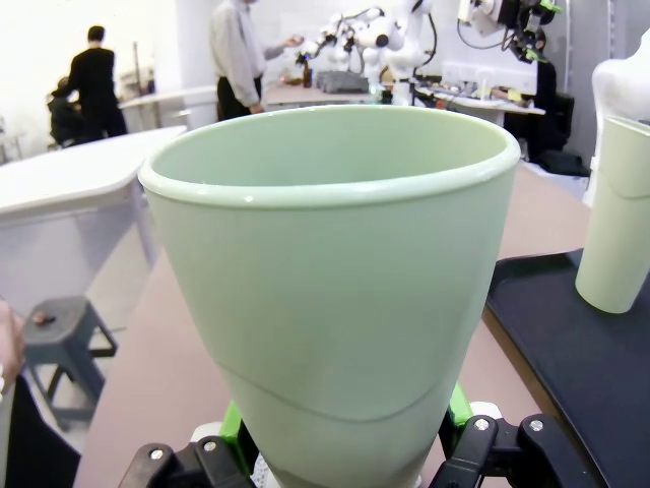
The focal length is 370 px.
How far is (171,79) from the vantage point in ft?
9.639

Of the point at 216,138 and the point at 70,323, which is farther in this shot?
the point at 70,323

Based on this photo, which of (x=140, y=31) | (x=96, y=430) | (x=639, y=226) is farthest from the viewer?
(x=140, y=31)

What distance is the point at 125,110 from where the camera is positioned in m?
2.847

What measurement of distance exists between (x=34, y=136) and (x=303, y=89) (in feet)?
13.249

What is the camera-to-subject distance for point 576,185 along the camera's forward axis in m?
1.801

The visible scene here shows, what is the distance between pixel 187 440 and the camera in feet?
0.606

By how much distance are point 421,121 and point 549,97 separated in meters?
2.739

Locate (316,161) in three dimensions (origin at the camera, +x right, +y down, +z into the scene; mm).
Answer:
(-3, -29, 118)

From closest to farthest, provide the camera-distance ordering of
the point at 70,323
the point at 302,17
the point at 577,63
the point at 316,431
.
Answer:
1. the point at 316,431
2. the point at 70,323
3. the point at 577,63
4. the point at 302,17

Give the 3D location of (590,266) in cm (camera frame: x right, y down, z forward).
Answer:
(23.2, 1.4, 26.3)

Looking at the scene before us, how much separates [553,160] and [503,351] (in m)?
2.161

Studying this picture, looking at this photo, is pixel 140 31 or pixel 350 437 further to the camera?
pixel 140 31

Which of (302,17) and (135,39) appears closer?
(135,39)

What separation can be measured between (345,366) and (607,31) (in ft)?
12.550

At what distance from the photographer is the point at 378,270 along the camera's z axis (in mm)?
52

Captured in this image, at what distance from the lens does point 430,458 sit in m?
0.172

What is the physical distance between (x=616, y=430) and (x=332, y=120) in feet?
0.798

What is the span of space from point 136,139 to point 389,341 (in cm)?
118.3

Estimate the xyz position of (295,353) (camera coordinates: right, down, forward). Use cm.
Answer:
(-0.5, 1.8, 6.2)

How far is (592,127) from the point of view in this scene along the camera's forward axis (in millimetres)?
2747

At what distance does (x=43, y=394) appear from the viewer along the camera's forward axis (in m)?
0.935

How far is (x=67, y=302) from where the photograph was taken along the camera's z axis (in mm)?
1041
